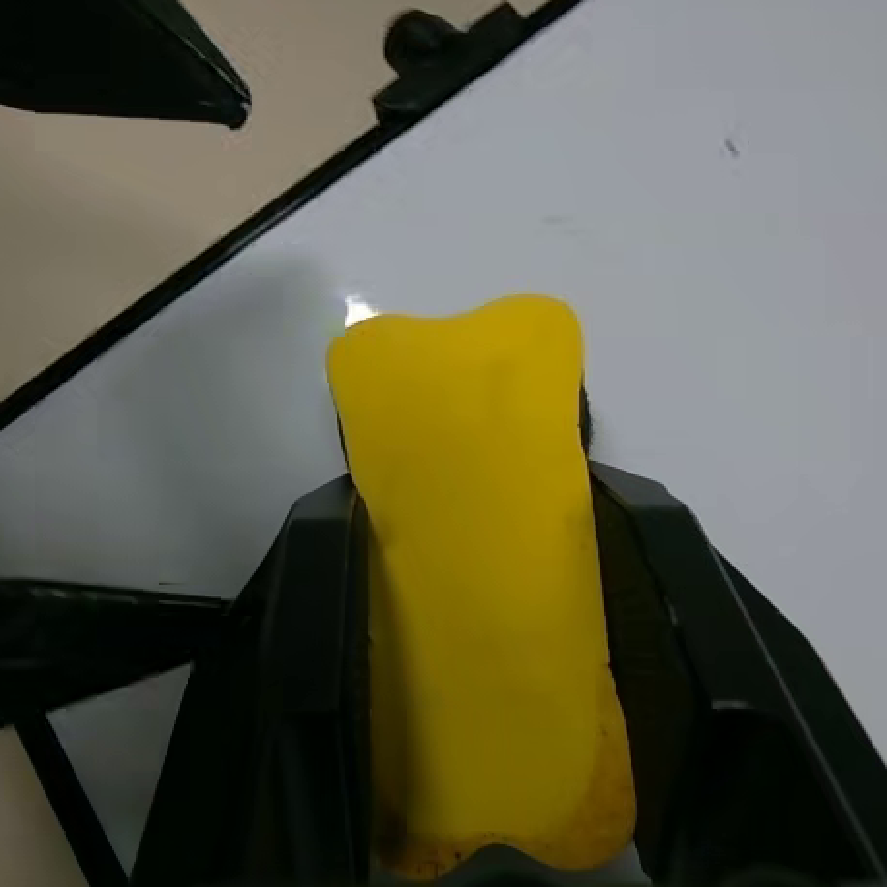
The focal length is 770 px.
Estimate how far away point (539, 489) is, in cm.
9.0
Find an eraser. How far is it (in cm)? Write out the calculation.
Position in the image: (473, 549)
Edges: (455, 317), (507, 845)
Span in pixels = √((507 - 455)² + (845 - 317)²) = 531 px
True span ≈ 6.3 cm
Depth = focal length × true span / span in pixels = 770 × 6.3 / 531 = 9.1 cm
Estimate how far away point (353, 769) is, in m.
0.063
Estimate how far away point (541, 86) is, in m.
0.136
